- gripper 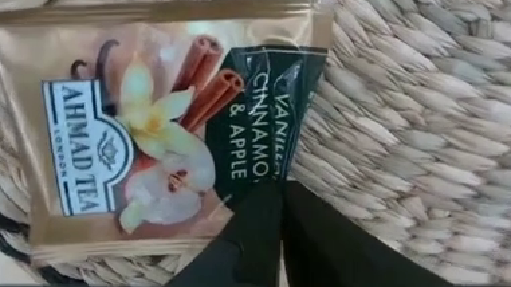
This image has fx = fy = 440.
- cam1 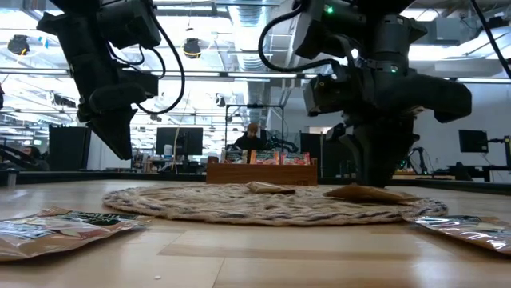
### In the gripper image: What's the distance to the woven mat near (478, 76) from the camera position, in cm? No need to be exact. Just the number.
10

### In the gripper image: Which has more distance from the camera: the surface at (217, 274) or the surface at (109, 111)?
surface at (109, 111)

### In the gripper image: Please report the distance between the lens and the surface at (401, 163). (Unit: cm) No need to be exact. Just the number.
11

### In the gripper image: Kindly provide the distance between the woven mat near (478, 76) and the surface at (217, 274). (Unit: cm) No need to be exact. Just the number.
8

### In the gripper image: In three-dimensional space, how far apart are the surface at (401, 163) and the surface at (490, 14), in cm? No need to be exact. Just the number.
4

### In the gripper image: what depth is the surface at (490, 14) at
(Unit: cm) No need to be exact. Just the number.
10

